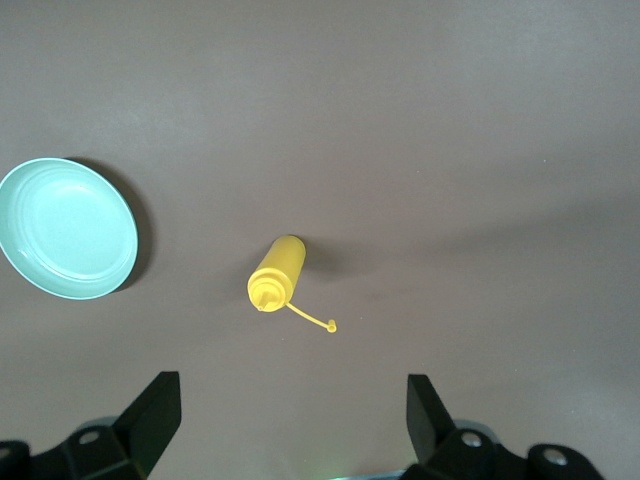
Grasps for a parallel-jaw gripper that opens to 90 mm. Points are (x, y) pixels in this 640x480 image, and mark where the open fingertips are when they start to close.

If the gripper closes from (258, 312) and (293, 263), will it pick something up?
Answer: Yes

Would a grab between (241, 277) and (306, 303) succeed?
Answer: Yes

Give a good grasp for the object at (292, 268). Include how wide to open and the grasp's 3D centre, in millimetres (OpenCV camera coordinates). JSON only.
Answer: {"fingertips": [[237, 287], [305, 281]], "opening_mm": 74, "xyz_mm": [-55, 46, 417]}

